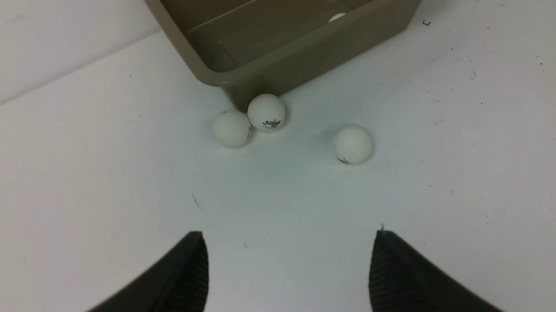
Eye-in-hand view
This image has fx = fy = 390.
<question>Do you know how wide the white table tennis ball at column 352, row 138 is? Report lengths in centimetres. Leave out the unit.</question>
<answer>3.7</answer>
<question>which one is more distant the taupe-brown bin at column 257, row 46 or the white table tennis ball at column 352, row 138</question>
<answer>taupe-brown bin</answer>
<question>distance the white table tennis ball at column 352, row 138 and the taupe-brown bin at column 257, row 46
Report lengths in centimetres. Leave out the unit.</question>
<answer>20.1</answer>
